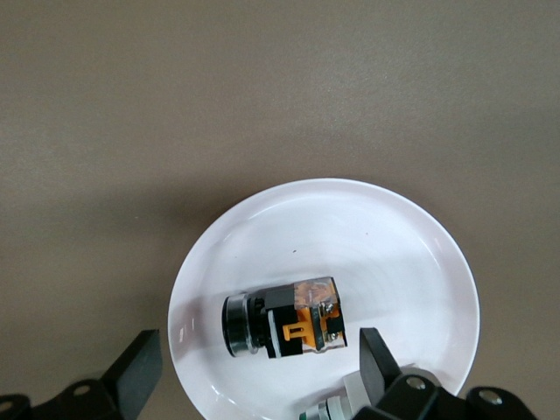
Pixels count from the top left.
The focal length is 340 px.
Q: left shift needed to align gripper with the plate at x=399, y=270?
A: No
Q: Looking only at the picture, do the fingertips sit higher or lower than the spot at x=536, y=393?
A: Higher
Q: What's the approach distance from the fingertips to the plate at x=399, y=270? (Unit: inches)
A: 1.9
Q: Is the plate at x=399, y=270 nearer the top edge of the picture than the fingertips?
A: Yes
